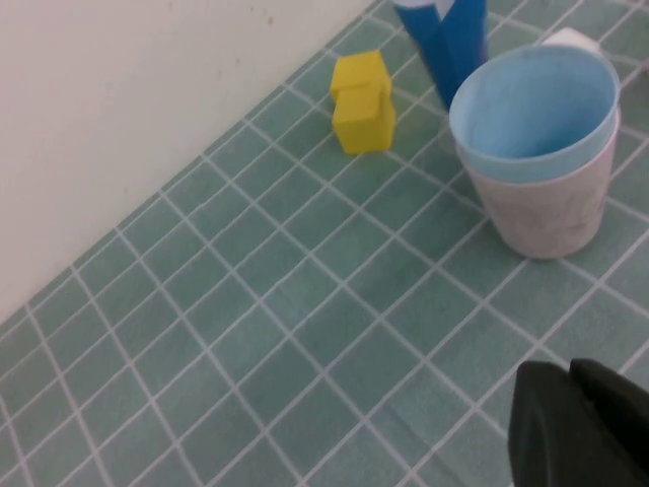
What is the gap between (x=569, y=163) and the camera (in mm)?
293

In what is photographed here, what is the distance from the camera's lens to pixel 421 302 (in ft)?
1.272

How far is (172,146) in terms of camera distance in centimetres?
54.9

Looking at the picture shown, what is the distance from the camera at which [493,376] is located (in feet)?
1.130

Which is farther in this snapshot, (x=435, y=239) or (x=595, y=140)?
(x=435, y=239)

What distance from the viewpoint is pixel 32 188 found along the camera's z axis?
19.50 inches

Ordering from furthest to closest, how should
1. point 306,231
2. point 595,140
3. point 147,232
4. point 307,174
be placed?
point 147,232
point 307,174
point 306,231
point 595,140

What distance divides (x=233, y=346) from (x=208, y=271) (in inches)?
3.00

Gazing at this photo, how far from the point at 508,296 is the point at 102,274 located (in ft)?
1.089

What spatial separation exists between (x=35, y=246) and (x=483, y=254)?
36.8 cm

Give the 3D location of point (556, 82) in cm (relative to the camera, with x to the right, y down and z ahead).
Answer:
(12.2, -8.9, 33.0)

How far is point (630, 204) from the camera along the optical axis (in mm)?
373

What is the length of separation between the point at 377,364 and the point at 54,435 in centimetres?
24.1

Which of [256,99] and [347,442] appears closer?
[347,442]

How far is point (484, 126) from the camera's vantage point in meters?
0.345

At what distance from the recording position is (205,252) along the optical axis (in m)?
0.489

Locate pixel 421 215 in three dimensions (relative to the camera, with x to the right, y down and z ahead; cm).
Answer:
(6.5, -2.4, 42.7)

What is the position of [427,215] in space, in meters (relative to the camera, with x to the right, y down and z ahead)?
(0.069, -0.024, 0.425)

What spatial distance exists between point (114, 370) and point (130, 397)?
0.031m

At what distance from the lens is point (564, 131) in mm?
350

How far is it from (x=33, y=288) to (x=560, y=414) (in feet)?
1.750

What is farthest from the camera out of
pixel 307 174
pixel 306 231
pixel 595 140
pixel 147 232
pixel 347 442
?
pixel 147 232

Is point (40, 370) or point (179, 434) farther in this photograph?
point (40, 370)
